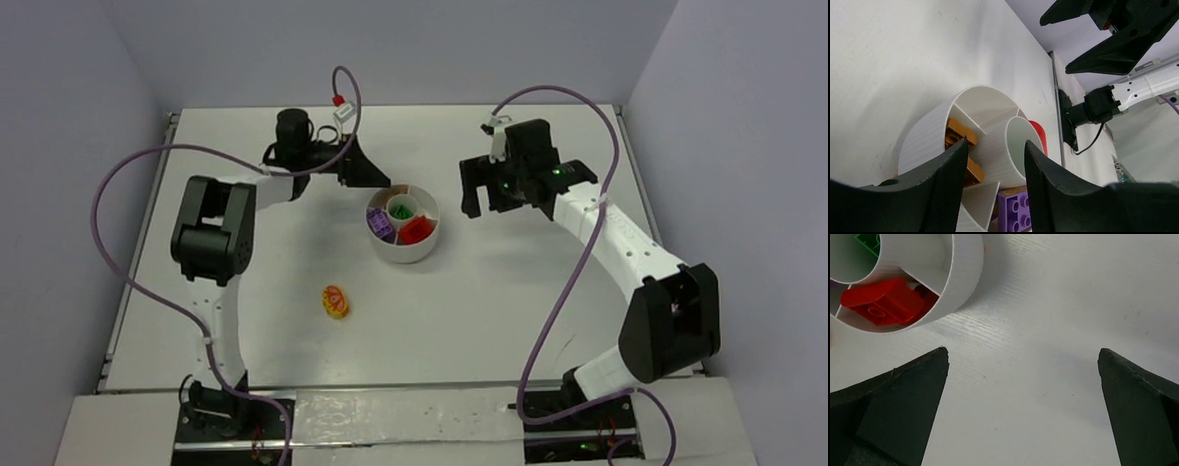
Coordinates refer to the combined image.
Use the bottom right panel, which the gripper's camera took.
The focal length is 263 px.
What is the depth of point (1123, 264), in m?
0.27
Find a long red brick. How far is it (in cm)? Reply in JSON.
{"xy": [879, 303], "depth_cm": 19.4}
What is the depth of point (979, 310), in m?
0.30
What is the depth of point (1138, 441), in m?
0.09
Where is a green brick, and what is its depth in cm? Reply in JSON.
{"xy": [869, 236], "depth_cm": 22.0}
